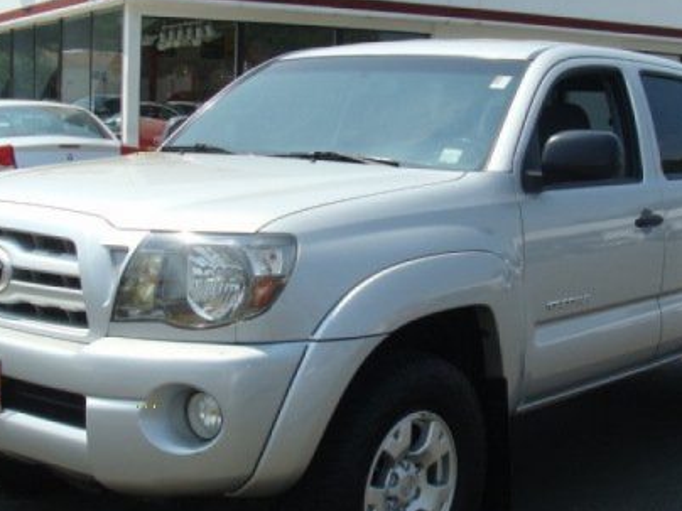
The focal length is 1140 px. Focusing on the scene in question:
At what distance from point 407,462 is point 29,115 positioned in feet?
32.4

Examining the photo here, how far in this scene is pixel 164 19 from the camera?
1887cm

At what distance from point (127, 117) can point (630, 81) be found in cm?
1451

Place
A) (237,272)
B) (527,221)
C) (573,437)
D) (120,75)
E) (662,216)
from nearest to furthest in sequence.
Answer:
(237,272), (527,221), (662,216), (573,437), (120,75)

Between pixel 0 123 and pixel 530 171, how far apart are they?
9.44 meters

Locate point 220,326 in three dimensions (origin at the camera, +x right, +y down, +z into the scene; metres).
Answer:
(-0.35, 0.20, 3.32)

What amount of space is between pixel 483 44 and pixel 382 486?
211 cm

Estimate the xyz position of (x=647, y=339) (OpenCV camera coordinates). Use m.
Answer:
(1.32, 0.36, 4.95)

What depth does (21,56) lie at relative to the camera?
24.5m

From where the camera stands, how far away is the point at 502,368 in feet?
13.5

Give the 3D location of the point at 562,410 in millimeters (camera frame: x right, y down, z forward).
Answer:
(1256, 878, 6510)

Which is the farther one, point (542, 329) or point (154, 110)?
point (154, 110)

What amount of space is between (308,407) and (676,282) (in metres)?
2.41

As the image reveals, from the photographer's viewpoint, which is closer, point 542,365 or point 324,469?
point 324,469

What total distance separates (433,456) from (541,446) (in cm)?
208

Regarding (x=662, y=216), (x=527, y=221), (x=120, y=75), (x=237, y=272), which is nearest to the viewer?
(x=237, y=272)

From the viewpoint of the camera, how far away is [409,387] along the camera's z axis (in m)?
3.66

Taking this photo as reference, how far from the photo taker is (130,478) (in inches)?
129

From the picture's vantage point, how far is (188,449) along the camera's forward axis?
3.28 meters

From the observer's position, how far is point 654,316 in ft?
16.3

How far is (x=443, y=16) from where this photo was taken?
68.8 feet

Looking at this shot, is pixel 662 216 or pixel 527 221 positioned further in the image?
pixel 662 216

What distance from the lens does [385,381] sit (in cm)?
362
